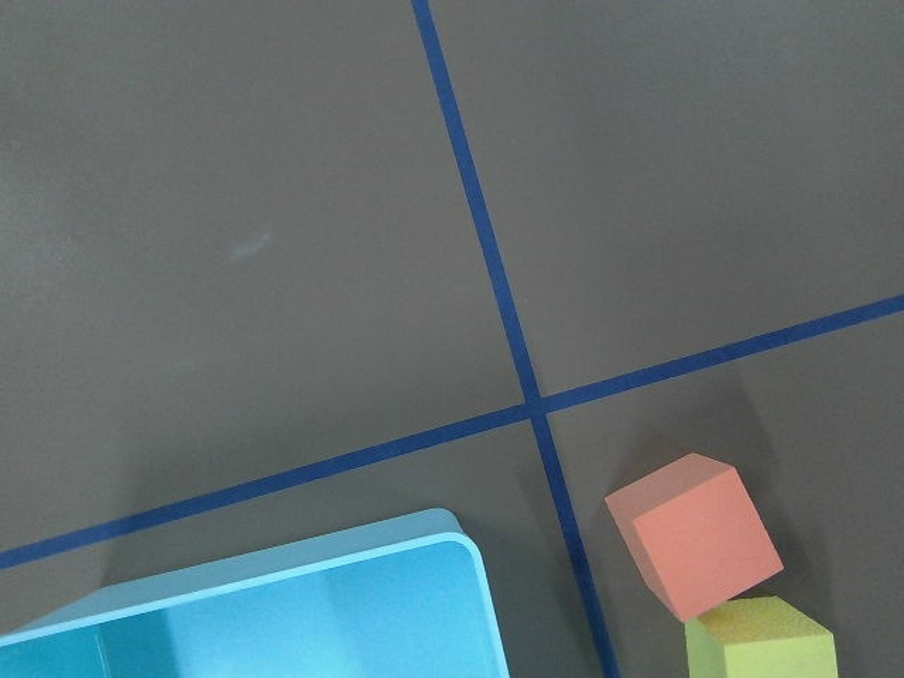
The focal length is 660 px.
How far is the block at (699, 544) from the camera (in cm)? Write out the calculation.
Physical size ≈ 8.1 cm
Opposite edges: (661, 468), (727, 599)
Size in pixels = √((727 − 661)² + (599 − 468)²) = 147 px
Distance = focal length × physical size ÷ size in pixels = 660 × 8.1 ÷ 147 = 36.4 cm
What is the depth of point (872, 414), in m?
0.413
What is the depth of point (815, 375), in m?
0.413
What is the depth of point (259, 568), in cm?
32.3
